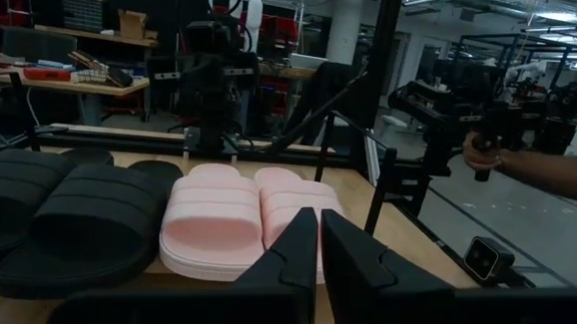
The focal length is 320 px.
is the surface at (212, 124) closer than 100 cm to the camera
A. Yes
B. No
A
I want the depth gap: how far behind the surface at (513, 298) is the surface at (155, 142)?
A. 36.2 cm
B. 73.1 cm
B
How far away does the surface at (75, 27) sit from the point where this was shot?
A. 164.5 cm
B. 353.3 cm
B
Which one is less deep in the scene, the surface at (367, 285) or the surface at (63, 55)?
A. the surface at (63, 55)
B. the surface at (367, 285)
B
